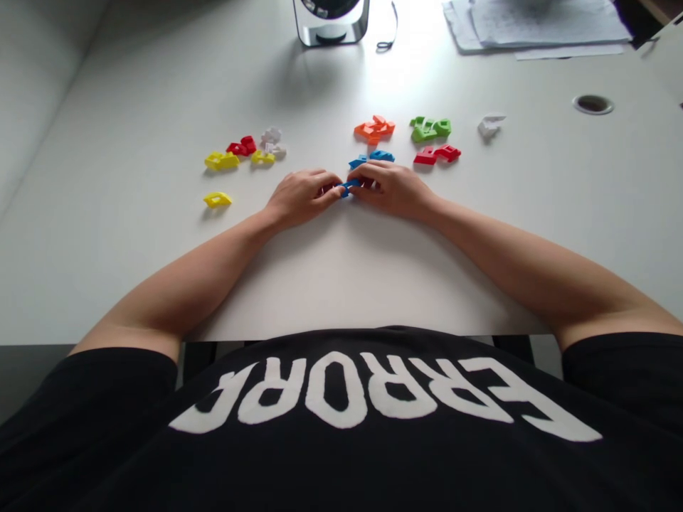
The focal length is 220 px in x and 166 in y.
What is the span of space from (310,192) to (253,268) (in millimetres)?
164

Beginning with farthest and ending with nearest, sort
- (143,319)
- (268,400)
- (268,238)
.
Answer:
(268,238)
(143,319)
(268,400)

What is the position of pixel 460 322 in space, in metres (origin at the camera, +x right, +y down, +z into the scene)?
(0.152, 0.114, 0.298)

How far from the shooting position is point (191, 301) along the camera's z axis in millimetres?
255

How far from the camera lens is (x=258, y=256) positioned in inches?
12.45

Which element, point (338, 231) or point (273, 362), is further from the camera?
point (338, 231)

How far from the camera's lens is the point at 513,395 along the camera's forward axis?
0.205 meters

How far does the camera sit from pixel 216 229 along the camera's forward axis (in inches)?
13.66

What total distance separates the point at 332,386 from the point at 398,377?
2.46 inches

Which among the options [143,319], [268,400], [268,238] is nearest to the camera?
[268,400]

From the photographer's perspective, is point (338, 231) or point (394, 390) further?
point (338, 231)

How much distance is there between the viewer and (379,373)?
0.220 m

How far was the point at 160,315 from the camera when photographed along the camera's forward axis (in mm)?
237

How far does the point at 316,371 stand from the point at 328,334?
5.9 centimetres

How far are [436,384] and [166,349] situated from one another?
279 millimetres

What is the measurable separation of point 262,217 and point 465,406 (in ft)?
1.042

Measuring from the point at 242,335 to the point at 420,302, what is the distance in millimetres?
244

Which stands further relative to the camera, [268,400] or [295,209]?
[295,209]

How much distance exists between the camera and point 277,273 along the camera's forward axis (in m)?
0.307

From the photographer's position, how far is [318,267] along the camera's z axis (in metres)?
0.312

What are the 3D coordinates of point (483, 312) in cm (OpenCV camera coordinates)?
(18.6, 9.9, 30.7)

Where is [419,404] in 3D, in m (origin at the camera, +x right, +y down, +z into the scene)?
(0.057, 0.146, 0.170)

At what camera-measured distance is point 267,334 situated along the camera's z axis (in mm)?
287
